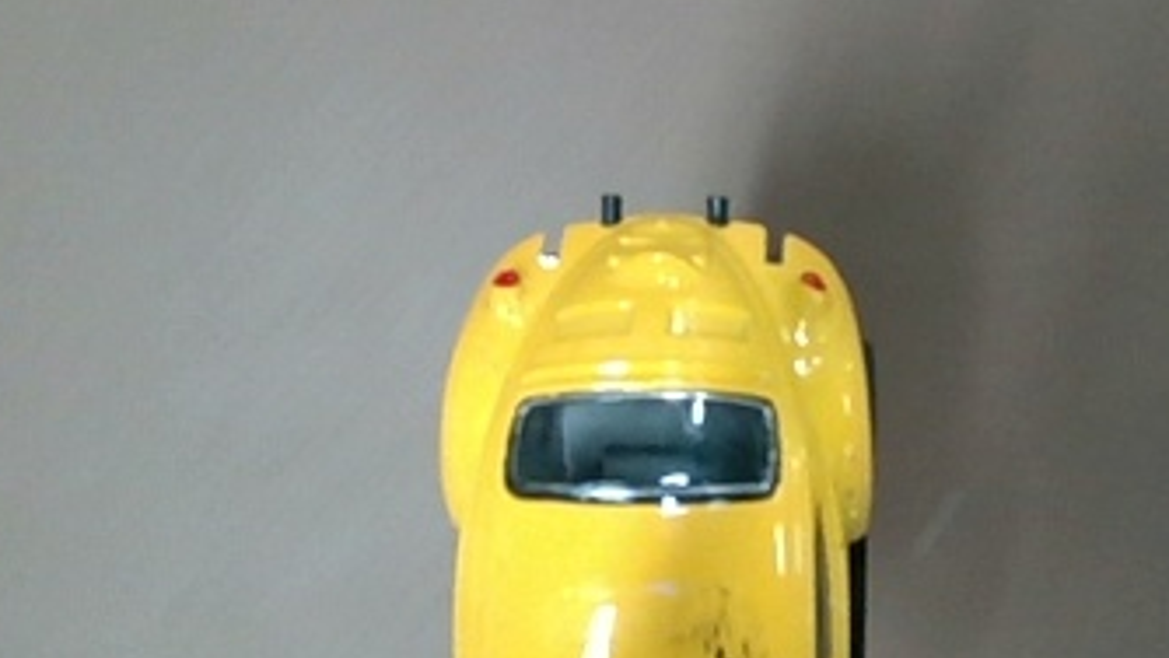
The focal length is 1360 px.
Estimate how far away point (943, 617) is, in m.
0.257
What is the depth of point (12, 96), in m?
0.251
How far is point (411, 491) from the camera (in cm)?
25.6
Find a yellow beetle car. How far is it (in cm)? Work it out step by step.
Position in the image: (656, 393)
Edge pixels: (456, 644), (848, 644)
Size in pixels = 848 - 456 = 392 px
Physical size ≈ 4.0 cm
Distance = focal length × physical size / size in pixels = 1360 × 4.0 / 392 = 13.9 cm
